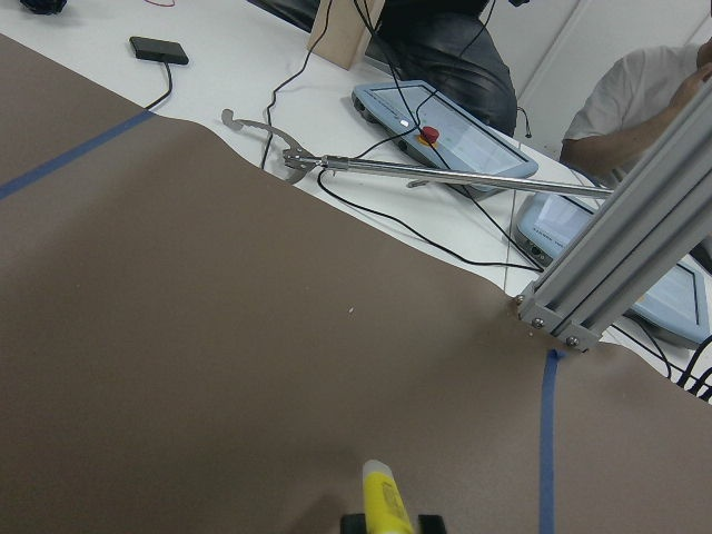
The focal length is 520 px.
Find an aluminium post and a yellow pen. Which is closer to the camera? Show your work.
Aluminium post: pixel (623, 267), depth: about 38.4 cm
Yellow pen: pixel (386, 501), depth: about 18.0 cm
Depths: 18.0 < 38.4
Closer: yellow pen
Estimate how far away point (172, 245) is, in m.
0.356
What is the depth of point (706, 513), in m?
0.364
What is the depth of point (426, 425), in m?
0.328
